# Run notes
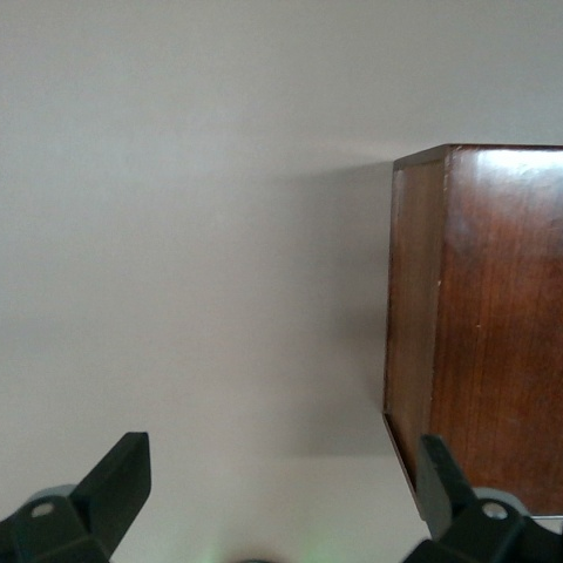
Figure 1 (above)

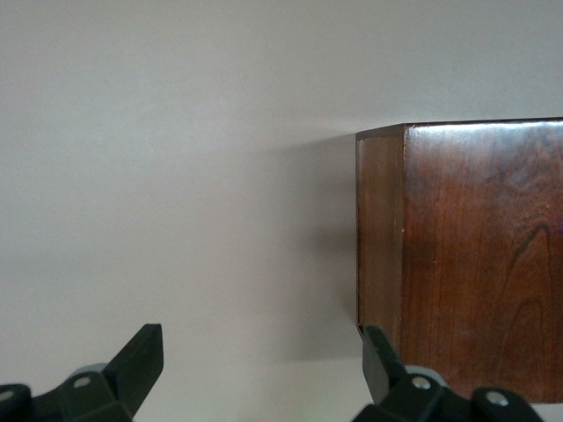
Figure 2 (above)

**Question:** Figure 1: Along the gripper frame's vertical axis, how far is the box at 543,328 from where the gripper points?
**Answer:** 5 mm up.

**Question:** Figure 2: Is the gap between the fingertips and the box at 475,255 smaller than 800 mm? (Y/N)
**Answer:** Y.

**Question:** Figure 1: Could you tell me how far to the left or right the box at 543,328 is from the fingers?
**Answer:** 212 mm to the right.

